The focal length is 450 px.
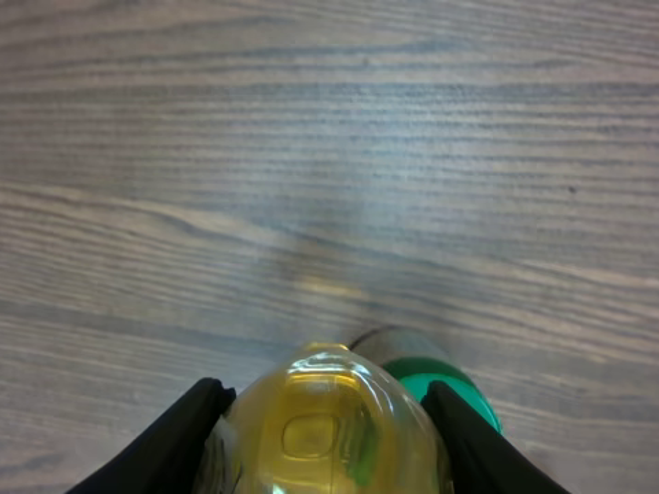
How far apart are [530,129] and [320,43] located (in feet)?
0.441

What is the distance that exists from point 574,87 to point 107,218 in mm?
290

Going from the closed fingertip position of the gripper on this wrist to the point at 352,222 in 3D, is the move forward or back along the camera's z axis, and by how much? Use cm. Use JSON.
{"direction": "forward", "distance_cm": 17.3}

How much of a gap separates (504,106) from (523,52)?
0.109 ft

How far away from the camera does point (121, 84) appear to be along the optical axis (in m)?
0.262

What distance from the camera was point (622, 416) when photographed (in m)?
0.277

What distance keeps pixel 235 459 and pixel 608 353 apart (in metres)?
0.273

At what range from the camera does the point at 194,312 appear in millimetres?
270

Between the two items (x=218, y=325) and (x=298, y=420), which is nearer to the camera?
(x=298, y=420)

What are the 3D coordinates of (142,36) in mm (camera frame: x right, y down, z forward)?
(-111, -125, 260)

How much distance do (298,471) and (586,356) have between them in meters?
0.258

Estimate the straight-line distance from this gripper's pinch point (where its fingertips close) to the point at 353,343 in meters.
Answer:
0.180

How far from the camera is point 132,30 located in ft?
0.853

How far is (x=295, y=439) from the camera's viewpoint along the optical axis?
0.079 m

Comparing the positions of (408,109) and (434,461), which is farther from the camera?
(408,109)

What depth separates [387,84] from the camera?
26.4cm

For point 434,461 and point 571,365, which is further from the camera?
point 571,365

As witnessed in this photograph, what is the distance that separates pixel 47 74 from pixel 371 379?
281mm

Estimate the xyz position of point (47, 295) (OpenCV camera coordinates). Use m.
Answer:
(-0.173, 0.030, 0.268)

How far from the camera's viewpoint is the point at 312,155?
266mm

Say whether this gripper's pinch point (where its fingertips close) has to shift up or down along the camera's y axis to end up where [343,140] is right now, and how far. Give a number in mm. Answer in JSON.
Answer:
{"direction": "up", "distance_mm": 97}

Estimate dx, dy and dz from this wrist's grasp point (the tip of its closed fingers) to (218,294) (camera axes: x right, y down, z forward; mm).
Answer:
(-64, -5, 174)

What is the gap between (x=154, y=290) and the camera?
0.881 feet

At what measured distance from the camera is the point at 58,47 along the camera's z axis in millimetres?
260

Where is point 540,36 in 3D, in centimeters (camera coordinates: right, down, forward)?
(12.4, -12.4, 26.4)
